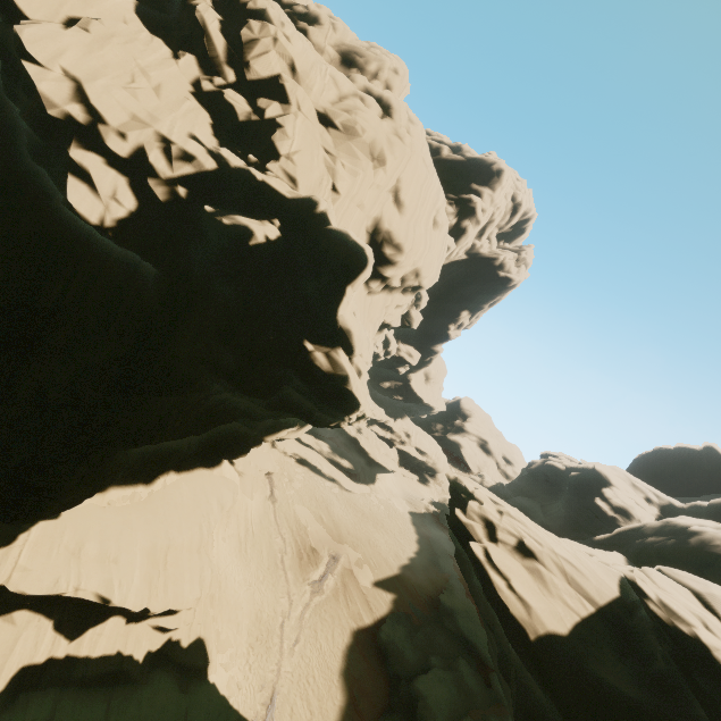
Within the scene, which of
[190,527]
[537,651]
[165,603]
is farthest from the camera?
[190,527]

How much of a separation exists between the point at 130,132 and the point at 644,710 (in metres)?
24.4

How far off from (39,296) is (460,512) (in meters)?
18.9

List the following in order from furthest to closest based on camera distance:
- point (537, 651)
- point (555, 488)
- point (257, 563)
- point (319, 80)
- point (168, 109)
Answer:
point (555, 488)
point (257, 563)
point (319, 80)
point (168, 109)
point (537, 651)

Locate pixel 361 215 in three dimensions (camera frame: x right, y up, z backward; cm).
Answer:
(6, 835, -2091)

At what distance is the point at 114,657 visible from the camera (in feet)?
56.0

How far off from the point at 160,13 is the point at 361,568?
4202cm

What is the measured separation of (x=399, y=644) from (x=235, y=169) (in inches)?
1303

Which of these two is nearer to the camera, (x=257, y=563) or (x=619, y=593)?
(x=619, y=593)

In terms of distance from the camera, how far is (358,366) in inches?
541

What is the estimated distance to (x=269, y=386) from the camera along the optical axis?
45.4 ft

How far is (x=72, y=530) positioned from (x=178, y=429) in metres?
7.89

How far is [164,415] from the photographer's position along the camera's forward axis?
52.1 feet

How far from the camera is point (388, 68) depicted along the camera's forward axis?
31.2 metres

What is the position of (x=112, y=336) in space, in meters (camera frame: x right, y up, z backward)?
(-8.86, 0.85, -12.99)

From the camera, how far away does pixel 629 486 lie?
4369cm

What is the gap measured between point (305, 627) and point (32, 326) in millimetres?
26332

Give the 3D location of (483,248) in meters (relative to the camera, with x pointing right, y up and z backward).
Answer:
(16.81, 15.41, -49.90)

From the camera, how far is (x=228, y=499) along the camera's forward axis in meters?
29.0

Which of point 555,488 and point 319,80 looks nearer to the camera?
point 319,80

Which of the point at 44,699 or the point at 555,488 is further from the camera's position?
the point at 555,488

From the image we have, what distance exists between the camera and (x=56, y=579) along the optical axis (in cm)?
1602

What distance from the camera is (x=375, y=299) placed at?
24.9m
